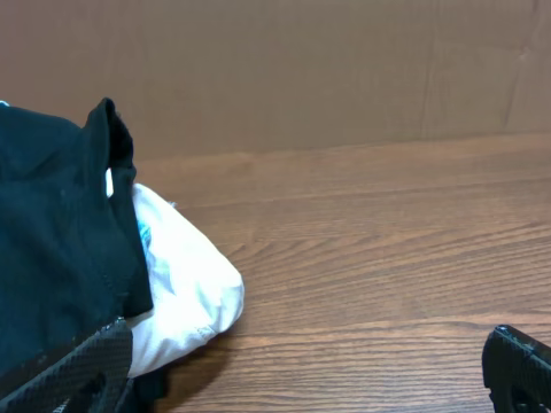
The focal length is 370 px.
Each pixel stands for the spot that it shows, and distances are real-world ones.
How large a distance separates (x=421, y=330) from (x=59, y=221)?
26.3 cm

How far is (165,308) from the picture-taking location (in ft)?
0.783

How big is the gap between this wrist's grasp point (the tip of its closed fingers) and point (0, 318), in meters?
0.151

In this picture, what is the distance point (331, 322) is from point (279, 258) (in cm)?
9.8

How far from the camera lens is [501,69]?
54.0cm

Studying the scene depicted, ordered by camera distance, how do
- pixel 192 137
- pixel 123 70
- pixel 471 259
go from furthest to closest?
pixel 192 137 > pixel 123 70 > pixel 471 259

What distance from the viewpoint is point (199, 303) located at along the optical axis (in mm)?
249

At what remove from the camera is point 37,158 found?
0.958 feet

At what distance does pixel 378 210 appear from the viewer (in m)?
0.442

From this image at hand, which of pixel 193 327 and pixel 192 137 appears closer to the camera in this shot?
pixel 193 327

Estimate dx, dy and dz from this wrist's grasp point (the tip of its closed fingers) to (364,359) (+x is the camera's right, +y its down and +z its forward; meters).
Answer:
(0.059, 0.082, 0.180)

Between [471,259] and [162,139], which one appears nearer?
[471,259]

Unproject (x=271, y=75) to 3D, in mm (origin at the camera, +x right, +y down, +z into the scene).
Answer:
(-5, -195, 556)

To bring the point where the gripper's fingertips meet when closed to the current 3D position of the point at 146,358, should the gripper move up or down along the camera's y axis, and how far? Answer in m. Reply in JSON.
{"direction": "down", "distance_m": 0.054}

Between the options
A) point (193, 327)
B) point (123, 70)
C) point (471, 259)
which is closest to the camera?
point (193, 327)

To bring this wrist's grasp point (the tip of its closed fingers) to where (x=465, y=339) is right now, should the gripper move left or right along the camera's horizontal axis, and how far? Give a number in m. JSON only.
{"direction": "right", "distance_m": 0.140}

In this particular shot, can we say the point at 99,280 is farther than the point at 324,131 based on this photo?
No

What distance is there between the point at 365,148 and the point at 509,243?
286mm

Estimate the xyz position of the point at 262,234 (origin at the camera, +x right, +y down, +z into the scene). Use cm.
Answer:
(-1.4, 3.2, 42.4)

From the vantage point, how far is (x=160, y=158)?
633mm

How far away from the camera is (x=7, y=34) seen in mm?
540

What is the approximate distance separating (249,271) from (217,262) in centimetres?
9.0

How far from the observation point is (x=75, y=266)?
190 mm

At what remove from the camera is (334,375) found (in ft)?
0.877

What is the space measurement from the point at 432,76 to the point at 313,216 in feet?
1.001

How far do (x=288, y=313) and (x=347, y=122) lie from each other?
0.370 meters

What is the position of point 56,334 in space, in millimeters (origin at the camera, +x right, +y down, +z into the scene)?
(-96, 57, 174)
